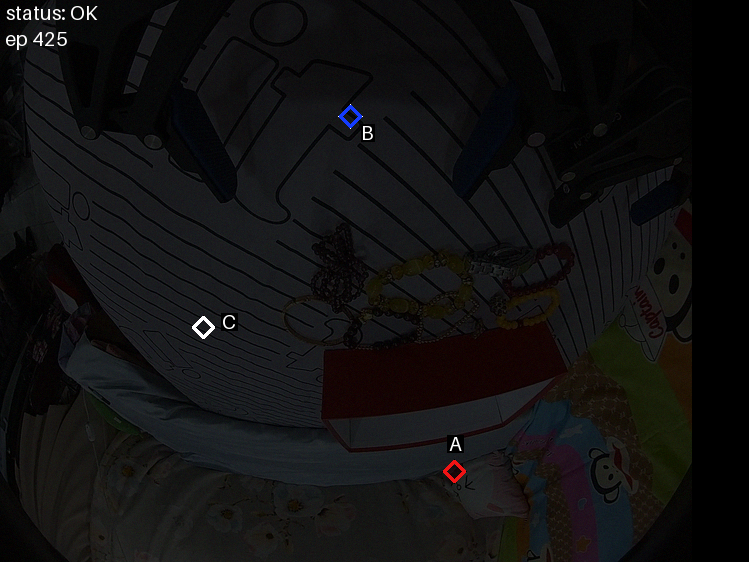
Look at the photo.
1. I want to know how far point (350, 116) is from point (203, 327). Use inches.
8.2 inches.
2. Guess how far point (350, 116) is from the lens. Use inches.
4.3 inches.
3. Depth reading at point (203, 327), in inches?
8.5 inches.
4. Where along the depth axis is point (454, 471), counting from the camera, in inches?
33.1 inches.
